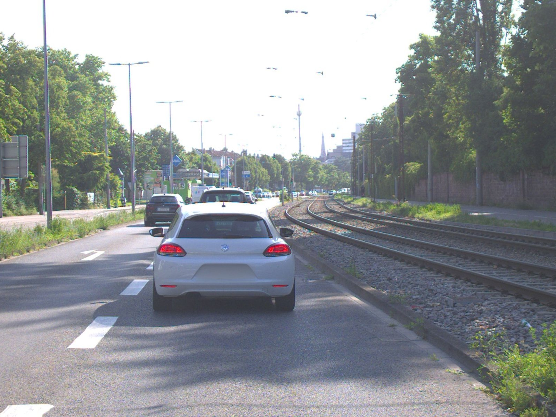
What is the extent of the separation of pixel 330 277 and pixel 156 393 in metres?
12.7

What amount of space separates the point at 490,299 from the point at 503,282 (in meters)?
3.26

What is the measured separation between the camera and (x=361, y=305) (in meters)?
16.2

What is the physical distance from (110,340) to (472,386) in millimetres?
4449

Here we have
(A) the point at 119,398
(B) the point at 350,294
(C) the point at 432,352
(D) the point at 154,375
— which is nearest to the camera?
(A) the point at 119,398

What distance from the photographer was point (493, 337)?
39.1 ft

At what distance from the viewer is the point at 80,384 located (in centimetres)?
942

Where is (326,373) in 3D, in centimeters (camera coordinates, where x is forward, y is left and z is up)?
(1019, -41, -140)

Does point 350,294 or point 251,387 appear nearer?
point 251,387

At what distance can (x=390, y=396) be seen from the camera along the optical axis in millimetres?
8954

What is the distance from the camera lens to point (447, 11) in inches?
2926

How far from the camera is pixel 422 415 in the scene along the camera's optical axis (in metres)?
8.16

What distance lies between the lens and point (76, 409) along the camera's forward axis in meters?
8.47

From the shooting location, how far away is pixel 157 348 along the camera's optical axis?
39.3 ft

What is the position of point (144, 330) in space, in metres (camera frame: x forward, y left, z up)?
(13.32, 1.49, -1.36)

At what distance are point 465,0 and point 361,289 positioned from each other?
5813cm

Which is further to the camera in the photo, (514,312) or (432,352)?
(514,312)

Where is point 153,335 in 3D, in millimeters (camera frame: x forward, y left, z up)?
(12960, 1357, -1377)

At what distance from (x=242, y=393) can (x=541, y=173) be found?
50.2m

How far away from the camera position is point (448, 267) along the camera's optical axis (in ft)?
73.5

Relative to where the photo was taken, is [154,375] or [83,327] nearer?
[154,375]

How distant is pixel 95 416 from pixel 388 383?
98.4 inches

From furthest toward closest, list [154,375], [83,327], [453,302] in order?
1. [453,302]
2. [83,327]
3. [154,375]
